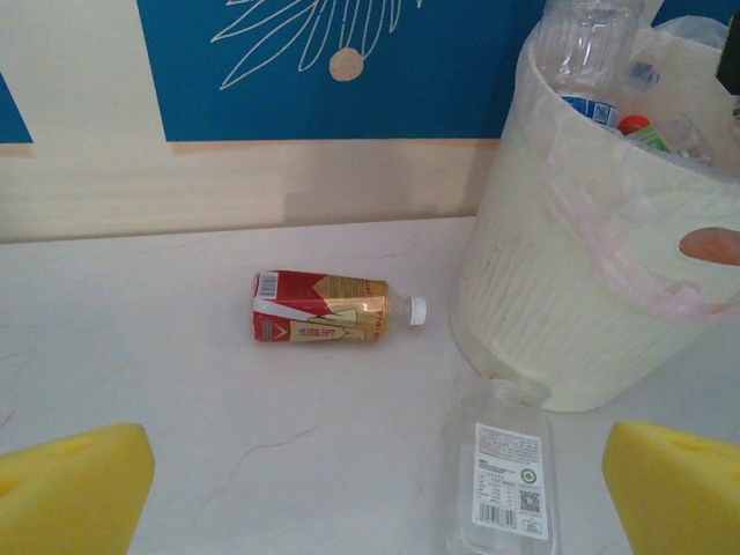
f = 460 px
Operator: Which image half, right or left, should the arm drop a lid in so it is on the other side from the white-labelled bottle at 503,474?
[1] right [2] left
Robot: [2] left
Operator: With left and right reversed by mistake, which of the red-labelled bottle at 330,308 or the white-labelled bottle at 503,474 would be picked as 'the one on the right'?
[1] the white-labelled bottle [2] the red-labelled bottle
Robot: [2] the red-labelled bottle
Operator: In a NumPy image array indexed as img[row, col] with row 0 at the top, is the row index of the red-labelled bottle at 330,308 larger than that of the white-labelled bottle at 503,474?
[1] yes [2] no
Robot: [2] no
